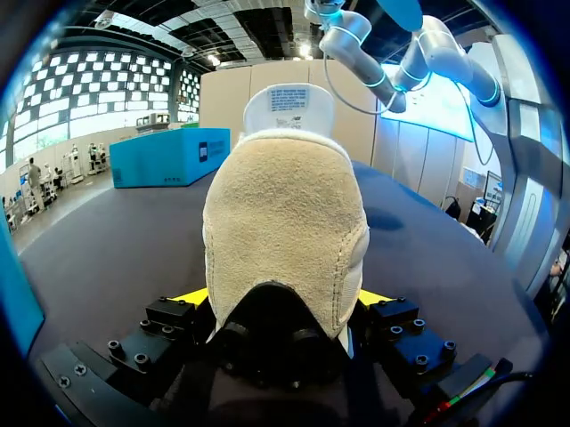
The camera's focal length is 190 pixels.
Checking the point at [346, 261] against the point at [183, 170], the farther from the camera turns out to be the point at [183, 170].
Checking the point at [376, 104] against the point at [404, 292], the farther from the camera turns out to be the point at [376, 104].
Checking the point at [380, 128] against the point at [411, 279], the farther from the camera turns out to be the point at [380, 128].
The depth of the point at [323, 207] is 64 mm.
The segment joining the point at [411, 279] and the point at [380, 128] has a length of 2196 mm.
